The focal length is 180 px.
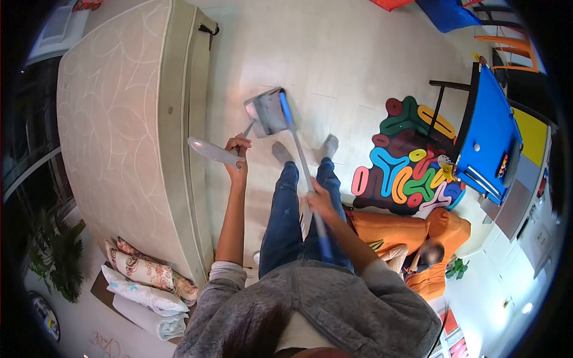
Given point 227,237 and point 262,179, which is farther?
point 262,179

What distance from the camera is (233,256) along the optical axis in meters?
0.365

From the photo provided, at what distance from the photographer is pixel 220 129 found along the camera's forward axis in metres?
1.043

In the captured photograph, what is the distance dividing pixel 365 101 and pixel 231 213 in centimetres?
95.2

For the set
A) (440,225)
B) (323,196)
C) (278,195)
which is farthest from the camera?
(440,225)

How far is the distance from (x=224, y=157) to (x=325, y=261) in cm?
33.4

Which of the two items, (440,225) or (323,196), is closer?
(323,196)

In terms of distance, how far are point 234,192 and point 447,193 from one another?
1.700 metres

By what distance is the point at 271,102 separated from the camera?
94.5 cm

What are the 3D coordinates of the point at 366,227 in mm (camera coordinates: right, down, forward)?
(535, 331, 1059)

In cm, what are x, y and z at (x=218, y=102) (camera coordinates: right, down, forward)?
(-37.7, -42.9, 95.7)

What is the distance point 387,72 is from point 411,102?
24.3 cm

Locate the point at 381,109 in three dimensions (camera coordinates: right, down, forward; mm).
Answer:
(587, -397, 935)

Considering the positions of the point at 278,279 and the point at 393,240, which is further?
the point at 393,240

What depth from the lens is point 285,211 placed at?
645mm

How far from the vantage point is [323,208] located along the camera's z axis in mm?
484

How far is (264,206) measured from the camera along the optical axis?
1.184m

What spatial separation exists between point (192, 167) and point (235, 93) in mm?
477

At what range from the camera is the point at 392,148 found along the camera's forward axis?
103.3cm

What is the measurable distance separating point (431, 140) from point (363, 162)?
0.532 meters

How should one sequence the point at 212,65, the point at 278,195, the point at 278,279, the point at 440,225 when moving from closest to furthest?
the point at 278,279 < the point at 278,195 < the point at 212,65 < the point at 440,225

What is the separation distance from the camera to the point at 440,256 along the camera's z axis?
3.531ft

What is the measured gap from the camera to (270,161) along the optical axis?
1.088 m
